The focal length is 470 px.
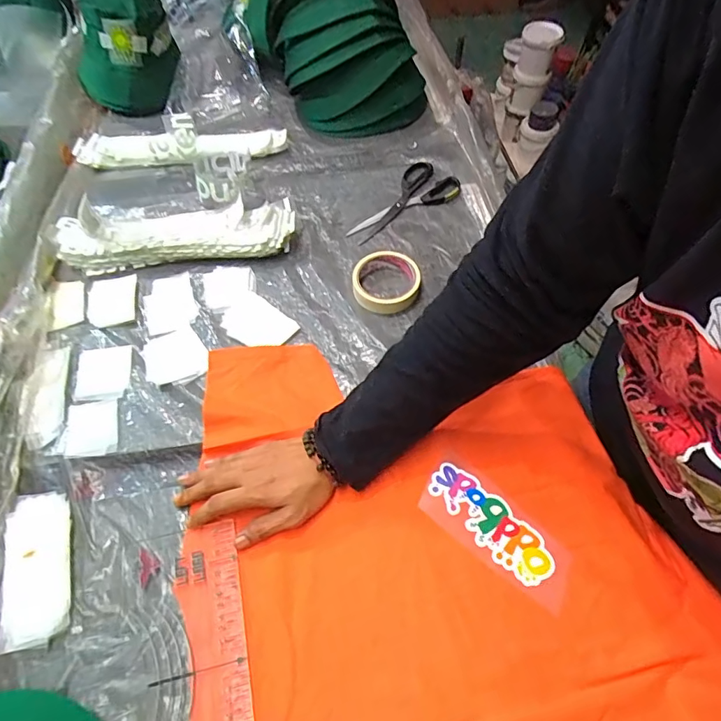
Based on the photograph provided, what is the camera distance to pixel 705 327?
0.872 feet

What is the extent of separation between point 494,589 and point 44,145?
929mm

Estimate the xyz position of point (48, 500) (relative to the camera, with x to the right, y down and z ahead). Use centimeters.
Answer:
(-34.1, 15.3, 51.5)

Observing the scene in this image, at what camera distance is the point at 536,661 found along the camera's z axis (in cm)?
43.0

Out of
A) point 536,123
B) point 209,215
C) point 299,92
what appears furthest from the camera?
point 536,123

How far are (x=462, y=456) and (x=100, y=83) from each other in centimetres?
95.9

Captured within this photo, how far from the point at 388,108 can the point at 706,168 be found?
705mm

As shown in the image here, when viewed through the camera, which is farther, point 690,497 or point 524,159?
point 524,159

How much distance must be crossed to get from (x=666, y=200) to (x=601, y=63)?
0.298ft

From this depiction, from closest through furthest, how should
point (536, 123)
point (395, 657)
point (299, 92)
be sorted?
point (395, 657) < point (299, 92) < point (536, 123)

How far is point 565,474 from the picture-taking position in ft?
1.680

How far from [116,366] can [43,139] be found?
463mm

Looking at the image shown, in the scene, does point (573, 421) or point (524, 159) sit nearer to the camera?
point (573, 421)

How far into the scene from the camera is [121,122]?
2.944 feet

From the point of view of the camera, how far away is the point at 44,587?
1.544ft

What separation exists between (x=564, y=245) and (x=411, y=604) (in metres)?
0.358

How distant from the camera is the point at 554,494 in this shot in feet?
1.649

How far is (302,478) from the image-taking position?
18.96 inches

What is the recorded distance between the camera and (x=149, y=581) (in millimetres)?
474

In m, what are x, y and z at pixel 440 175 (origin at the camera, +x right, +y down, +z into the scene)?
(0.132, -0.306, 0.778)

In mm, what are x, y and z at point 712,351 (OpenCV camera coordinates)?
(195, -5, 261)

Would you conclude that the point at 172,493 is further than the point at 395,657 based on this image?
Yes

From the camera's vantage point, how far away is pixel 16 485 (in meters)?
0.525
